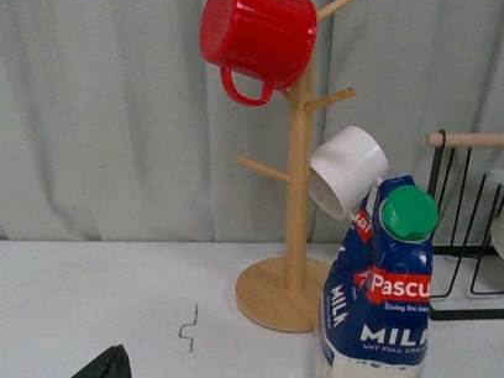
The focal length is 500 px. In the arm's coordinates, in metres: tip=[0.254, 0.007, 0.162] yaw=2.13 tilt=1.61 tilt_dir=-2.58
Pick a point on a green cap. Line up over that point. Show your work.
Green cap: at (409, 215)
Going straight down, the gripper lands: below the picture
Error right in the picture ≈ 0.066 m
Error up in the picture ≈ 0.169 m
Picture right, in the arm's axes = (cos(yaw), sin(yaw)) = (cos(2.13), sin(2.13)) = (-0.531, 0.848)
Picture up, in the arm's axes = (-sin(yaw), cos(yaw)) = (-0.848, -0.531)
Move = error right * picture right + error up * picture up = 0.066 * (-0.531, 0.848) + 0.169 * (-0.848, -0.531) = (-0.178, -0.034) m
Goal = tip + move = (0.254, 0.007) + (-0.178, -0.034) = (0.076, -0.027) m
Length of the move = sqrt((-0.178)^2 + (-0.034)^2) = 0.181 m
Already lined up (within 0.02 m)? 0.181 >= 0.02, so no
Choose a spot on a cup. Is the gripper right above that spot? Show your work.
Cup: at (258, 30)
Going straight down, the gripper lands: below the picture
Error right in the picture ≈ -0.024 m
Error up in the picture ≈ 0.307 m
Picture right, in the arm's axes = (cos(yaw), sin(yaw)) = (cos(2.13), sin(2.13)) = (-0.531, 0.848)
Picture up, in the arm's axes = (-sin(yaw), cos(yaw)) = (-0.848, -0.531)
Move = error right * picture right + error up * picture up = -0.024 * (-0.531, 0.848) + 0.307 * (-0.848, -0.531) = (-0.248, -0.183) m
Goal = tip + move = (0.254, 0.007) + (-0.248, -0.183) = (0.006, -0.176) m
Length of the move = sqrt((-0.248)^2 + (-0.183)^2) = 0.308 m
Lined up (within 0.02 m)? 0.308 >= 0.02, so no
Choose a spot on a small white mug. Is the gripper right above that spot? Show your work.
Small white mug: at (348, 162)
Going straight down, the gripper lands: below the picture
Error right in the picture ≈ 0.062 m
Error up in the picture ≈ 0.371 m
Picture right, in the arm's axes = (cos(yaw), sin(yaw)) = (cos(2.13), sin(2.13)) = (-0.531, 0.848)
Picture up, in the arm's axes = (-sin(yaw), cos(yaw)) = (-0.848, -0.531)
Move = error right * picture right + error up * picture up = 0.062 * (-0.531, 0.848) + 0.371 * (-0.848, -0.531) = (-0.348, -0.144) m
Goal = tip + move = (0.254, 0.007) + (-0.348, -0.144) = (-0.094, -0.137) m
Length of the move = sqrt((-0.348)^2 + (-0.144)^2) = 0.377 m
Lined up (within 0.02 m)? 0.377 >= 0.02, so no
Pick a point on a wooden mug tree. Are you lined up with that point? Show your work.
Wooden mug tree: at (278, 292)
Going straight down, the gripper lands: below the picture
Error right in the picture ≈ 0.000 m
Error up in the picture ≈ 0.364 m
Picture right, in the arm's axes = (cos(yaw), sin(yaw)) = (cos(2.13), sin(2.13)) = (-0.531, 0.848)
Picture up, in the arm's axes = (-sin(yaw), cos(yaw)) = (-0.848, -0.531)
Move = error right * picture right + error up * picture up = 0.000 * (-0.531, 0.848) + 0.364 * (-0.848, -0.531) = (-0.309, -0.193) m
Goal = tip + move = (0.254, 0.007) + (-0.309, -0.193) = (-0.055, -0.186) m
Length of the move = sqrt((-0.309)^2 + (-0.193)^2) = 0.364 m
Lined up (within 0.02 m)? 0.364 >= 0.02, so no
